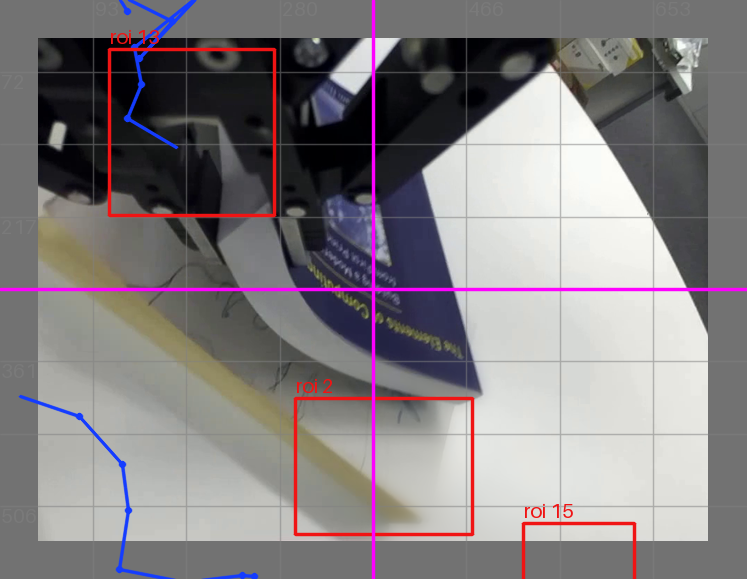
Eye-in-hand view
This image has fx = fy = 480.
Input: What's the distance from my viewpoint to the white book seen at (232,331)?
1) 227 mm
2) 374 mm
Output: 1
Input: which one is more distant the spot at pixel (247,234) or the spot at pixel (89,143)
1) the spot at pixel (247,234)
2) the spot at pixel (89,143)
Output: 1
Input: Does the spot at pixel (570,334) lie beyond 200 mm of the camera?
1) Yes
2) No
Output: 1
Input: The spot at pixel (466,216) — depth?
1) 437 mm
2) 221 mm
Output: 1
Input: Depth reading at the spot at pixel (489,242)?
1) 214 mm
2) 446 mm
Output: 2
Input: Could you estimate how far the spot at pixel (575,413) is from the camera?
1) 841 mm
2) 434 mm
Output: 2
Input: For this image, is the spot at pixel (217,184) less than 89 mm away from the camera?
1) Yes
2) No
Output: 2
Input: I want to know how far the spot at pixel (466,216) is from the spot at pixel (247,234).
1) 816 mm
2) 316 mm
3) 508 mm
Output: 2
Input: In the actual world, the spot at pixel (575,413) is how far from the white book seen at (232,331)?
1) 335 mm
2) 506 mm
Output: 1
